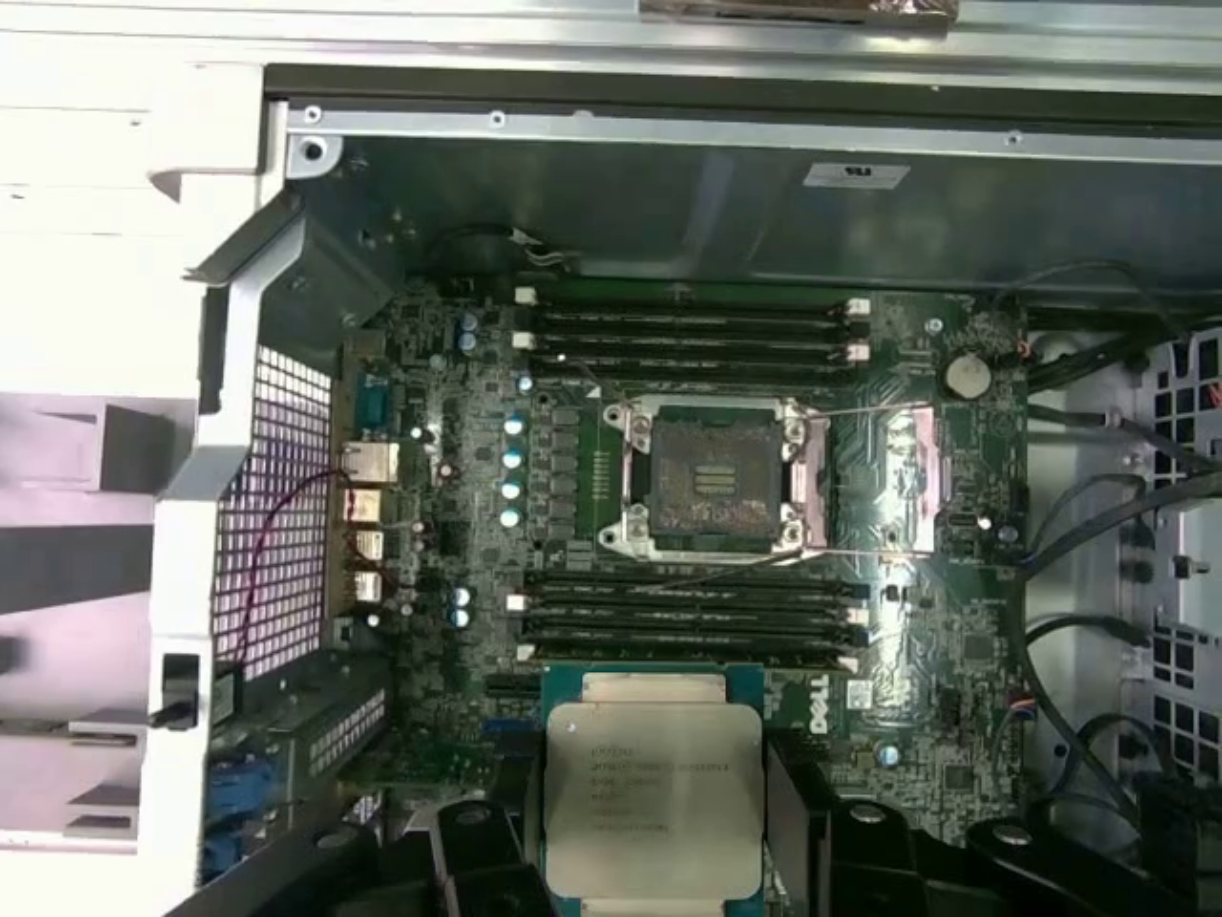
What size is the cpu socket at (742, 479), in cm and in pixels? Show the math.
Actual size ≈ 8.7 cm
Endpoints: (624, 478), (819, 481)
Apparent size = √((819 − 624)² + (481 − 478)²) = 195 px
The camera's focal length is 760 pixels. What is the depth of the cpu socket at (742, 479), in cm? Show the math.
Depth = focal length × actual size ÷ apparent size = 760 × 8.7 ÷ 195 = 33.9 cm
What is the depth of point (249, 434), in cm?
21.3
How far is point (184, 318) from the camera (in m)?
0.371
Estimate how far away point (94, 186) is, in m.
0.375
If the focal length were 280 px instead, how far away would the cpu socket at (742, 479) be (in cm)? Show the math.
Depth = focal length × actual size ÷ apparent size = 280 × 8.7 ÷ 195 = 12.5 cm
